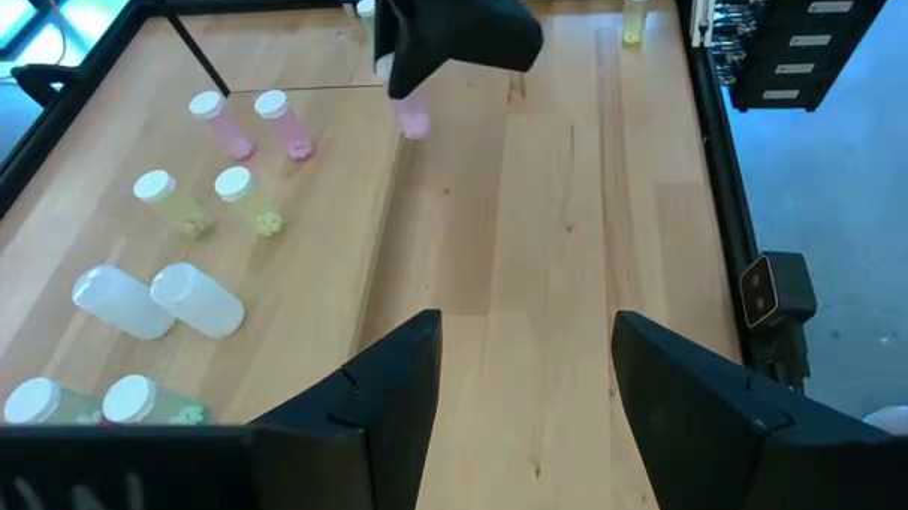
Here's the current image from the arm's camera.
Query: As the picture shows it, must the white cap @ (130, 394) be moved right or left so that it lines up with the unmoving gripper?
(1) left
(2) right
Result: 2
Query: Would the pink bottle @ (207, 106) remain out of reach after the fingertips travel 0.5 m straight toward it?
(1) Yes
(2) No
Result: 2
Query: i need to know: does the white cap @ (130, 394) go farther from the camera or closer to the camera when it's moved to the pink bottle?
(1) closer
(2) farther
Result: 2
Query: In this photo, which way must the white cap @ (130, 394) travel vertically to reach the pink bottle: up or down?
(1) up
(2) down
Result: 1
